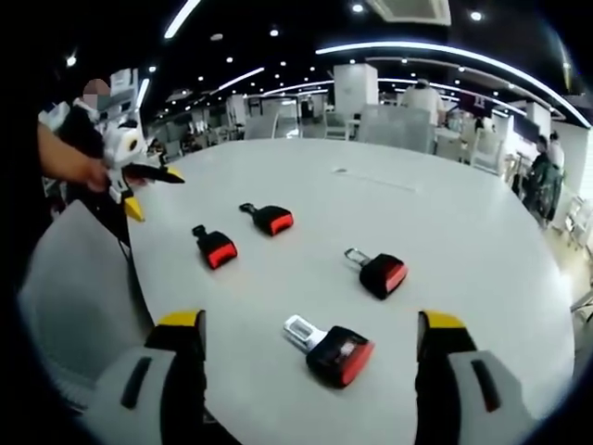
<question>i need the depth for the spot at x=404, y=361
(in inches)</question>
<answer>5.6 inches</answer>
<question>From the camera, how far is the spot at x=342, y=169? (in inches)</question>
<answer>25.0 inches</answer>
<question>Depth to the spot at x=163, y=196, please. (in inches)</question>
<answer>23.7 inches</answer>
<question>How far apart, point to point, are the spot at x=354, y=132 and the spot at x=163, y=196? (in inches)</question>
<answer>128.8 inches</answer>
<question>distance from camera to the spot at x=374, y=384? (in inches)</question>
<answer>5.1 inches</answer>
